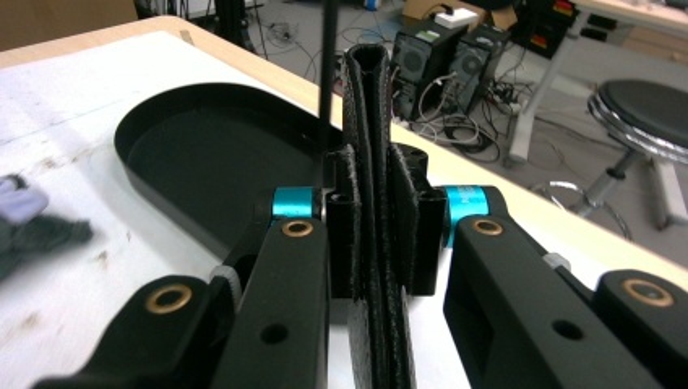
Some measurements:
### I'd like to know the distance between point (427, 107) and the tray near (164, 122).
Approximately 4.7 feet

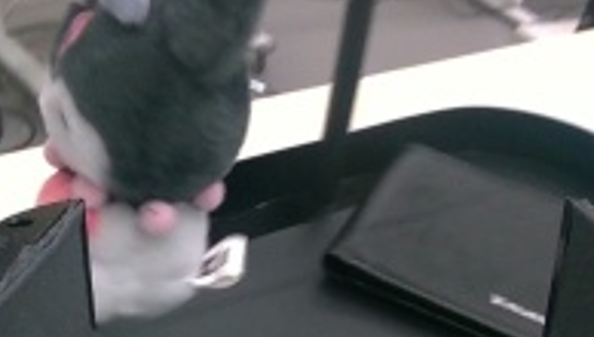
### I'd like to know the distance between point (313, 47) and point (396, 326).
Approximately 5.7 feet

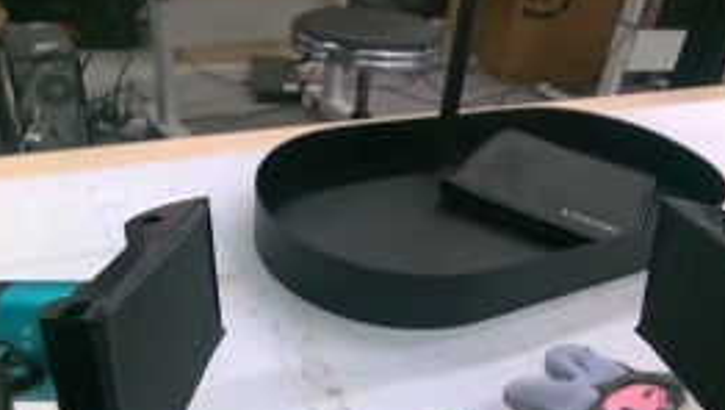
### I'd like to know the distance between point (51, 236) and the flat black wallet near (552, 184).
Approximately 0.9 feet

